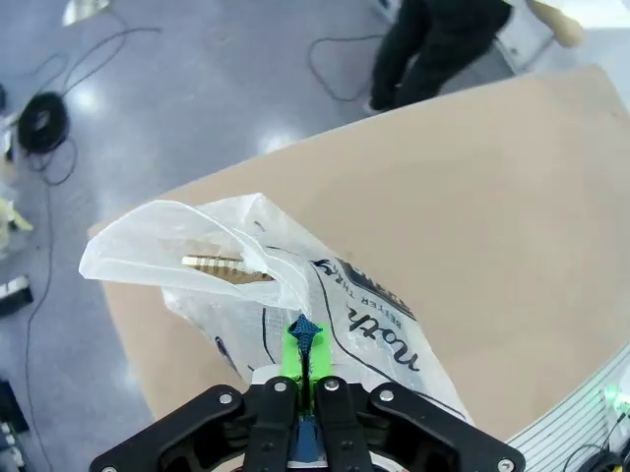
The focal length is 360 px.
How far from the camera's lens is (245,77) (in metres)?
1.498

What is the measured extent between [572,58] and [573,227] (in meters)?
1.281

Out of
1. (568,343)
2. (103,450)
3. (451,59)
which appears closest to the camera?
(568,343)

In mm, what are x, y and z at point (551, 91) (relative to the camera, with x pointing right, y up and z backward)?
(517, 320, -581)

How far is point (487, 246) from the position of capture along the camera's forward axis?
1.723 feet

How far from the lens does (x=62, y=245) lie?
55.02 inches

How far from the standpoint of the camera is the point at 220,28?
153.0 cm

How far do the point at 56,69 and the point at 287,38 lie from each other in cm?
133.0

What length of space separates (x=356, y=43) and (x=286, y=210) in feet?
4.582

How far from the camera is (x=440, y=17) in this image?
2.575 feet

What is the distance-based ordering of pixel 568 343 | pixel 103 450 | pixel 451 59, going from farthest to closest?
pixel 103 450 > pixel 451 59 > pixel 568 343

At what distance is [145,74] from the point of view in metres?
1.494

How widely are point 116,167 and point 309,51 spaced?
1042mm

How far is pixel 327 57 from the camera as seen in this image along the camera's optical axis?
152.1 cm

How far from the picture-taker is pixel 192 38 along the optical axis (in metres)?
1.520

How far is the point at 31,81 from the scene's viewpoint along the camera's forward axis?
4.885ft

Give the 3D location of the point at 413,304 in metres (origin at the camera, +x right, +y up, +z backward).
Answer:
(0.158, -0.090, -0.507)

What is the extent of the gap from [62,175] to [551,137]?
6.170 feet

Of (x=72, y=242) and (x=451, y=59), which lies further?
(x=72, y=242)

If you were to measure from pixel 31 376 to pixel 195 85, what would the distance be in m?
1.667

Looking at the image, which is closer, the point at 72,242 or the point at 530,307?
the point at 530,307

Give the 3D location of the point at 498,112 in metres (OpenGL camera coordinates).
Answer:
(0.352, 0.240, -0.561)
